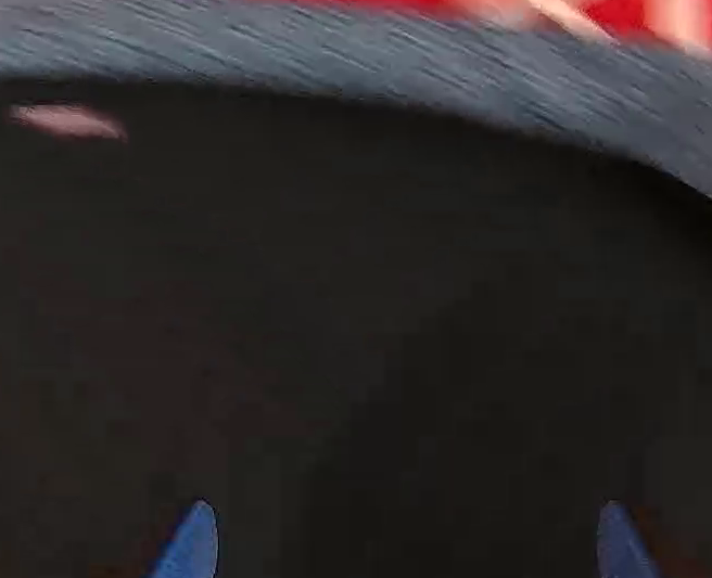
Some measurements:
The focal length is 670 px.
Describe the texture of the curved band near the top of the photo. It is covered in fine, slanted streaks of lighter and darker grey-blue.
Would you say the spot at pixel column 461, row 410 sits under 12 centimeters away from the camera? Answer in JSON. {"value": false}
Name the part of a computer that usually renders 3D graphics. The graphics processor (GPU)
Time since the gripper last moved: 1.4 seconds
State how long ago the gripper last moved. 1.4 seconds ago
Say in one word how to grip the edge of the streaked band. Gently
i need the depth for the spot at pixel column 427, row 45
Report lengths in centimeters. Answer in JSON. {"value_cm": 18.2}
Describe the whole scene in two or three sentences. A very dark, nearly black area fills most of the view, with a curved grey-blue band running along its upper edge. Above the band is a strip of bright red with pale patches, and a small pinkish mark shows on the dark area at the upper left. Two blue gripper fingertips poke up from the bottom edge.
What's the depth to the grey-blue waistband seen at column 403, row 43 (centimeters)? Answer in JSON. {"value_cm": 18.2}
